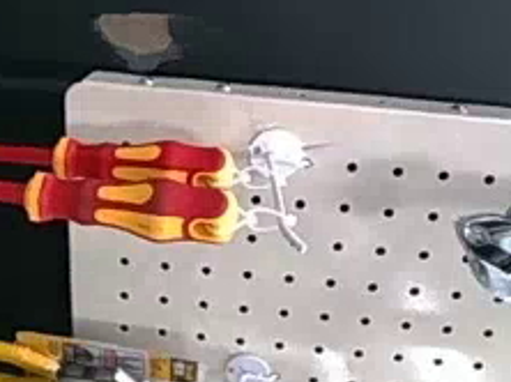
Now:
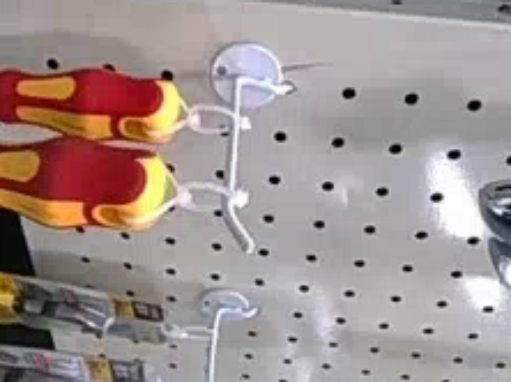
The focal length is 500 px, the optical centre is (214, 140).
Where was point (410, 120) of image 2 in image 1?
[398, 189]
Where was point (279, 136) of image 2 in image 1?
[299, 204]
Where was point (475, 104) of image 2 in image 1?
[444, 175]
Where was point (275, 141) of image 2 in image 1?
[296, 208]
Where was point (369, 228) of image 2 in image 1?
[372, 286]
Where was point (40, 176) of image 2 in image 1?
[153, 199]
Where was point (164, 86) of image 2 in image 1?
[225, 152]
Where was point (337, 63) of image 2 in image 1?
[343, 143]
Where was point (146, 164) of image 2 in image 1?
[226, 193]
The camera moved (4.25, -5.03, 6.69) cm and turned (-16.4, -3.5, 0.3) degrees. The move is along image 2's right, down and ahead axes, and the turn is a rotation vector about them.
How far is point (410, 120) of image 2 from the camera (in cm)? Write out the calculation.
Match in image 1: (398, 189)
Lens distortion: small
Corrected for the turn = (398, 189) rotated by (16.4, 3.5, -0.3) degrees = (436, 43)
Disparity in y = 43 - 120 = -77 px
Pixels from centre = 43 - 140 = -97 px
Depth = (focal length · move down - pixels from centre · move ahead) / disparity = (500 · (-5.03) - (-97) · 6.69) / (-77) = (-2515 - (-648.93)) / (-77) = -1866.07 / (-77) = 24.2 cm
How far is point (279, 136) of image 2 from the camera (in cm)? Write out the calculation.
Match in image 1: (299, 204)
Lens distortion: small
Corrected for the turn = (299, 204) rotated by (16.4, 3.5, -0.3) degrees = (331, 59)
Disparity in y = 59 - 136 = -77 px
Pixels from centre = 59 - 140 = -81 px
Depth = (focal length · move down - pixels from centre · move ahead) / disparity = (500 · (-5.03) - (-81) · 6.69) / (-77) = (-2515 - (-541.89)) / (-77) = -1973.11 / (-77) = 25.6 cm
